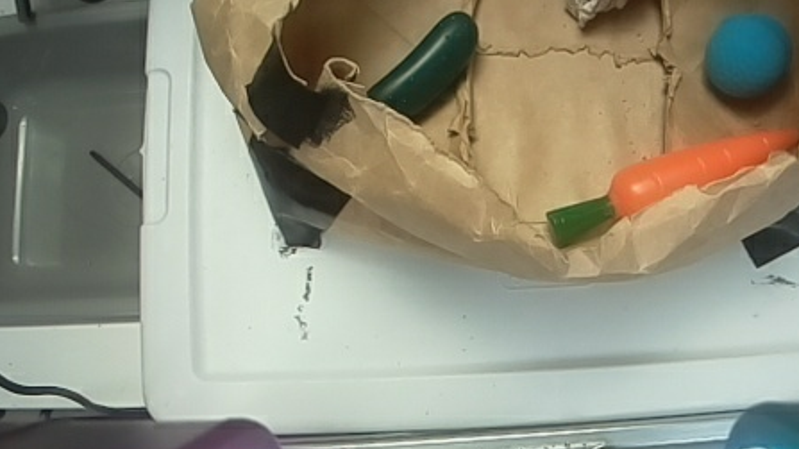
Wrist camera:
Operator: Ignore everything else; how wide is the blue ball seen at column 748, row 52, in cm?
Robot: Probably around 3.8 cm.
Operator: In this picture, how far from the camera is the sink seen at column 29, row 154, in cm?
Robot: The sink seen at column 29, row 154 sits about 35.4 cm away.
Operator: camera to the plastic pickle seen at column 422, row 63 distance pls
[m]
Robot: Approximately 0.275 m.
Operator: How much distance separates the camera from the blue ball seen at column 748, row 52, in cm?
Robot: Looks like 26.2 cm.
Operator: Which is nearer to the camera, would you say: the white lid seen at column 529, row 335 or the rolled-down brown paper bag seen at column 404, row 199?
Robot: It looks like the rolled-down brown paper bag is nearer.
